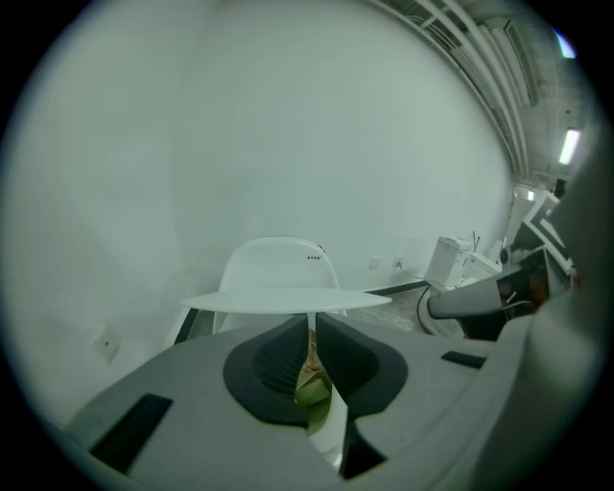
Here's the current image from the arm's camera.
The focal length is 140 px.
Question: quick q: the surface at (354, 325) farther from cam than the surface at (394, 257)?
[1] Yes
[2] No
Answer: [2]

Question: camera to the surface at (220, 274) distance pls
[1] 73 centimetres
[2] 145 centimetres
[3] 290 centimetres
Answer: [1]

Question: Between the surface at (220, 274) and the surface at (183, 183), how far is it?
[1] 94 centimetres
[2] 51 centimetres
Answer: [2]

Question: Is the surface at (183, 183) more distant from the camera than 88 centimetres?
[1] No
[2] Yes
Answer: [1]

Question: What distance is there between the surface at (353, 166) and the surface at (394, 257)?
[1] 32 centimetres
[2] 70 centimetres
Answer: [2]

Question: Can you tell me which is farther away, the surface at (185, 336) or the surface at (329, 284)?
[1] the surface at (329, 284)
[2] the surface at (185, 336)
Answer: [2]

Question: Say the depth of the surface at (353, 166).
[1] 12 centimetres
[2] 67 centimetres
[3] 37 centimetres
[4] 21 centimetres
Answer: [2]

